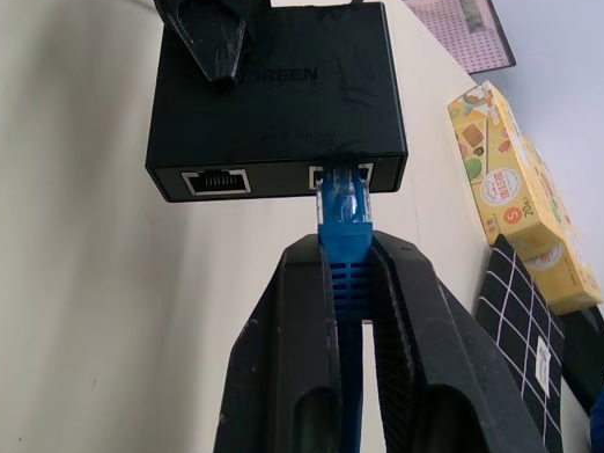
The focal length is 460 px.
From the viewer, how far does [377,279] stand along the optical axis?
0.087 m

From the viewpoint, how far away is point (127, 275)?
18.2 cm

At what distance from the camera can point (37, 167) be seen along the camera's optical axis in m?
0.173

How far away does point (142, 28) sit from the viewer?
0.796 ft

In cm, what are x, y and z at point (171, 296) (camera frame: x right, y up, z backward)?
(-5.5, -2.9, -19.3)

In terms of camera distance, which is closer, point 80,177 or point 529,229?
point 80,177

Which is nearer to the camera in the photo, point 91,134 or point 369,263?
point 369,263

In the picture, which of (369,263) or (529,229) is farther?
(529,229)

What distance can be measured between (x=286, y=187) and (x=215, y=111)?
25 millimetres

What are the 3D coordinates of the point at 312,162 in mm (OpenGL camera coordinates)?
(2, 14, -101)

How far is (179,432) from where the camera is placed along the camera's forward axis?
17.3cm

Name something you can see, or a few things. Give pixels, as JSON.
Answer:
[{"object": "blue Ethernet cable", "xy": [341, 206]}]

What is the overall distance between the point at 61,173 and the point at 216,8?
0.109 meters

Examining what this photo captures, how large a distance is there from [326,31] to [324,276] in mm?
69

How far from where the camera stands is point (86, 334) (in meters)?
0.162

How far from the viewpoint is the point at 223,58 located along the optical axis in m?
0.109

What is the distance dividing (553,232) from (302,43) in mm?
451

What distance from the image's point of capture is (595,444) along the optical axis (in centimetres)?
44.3
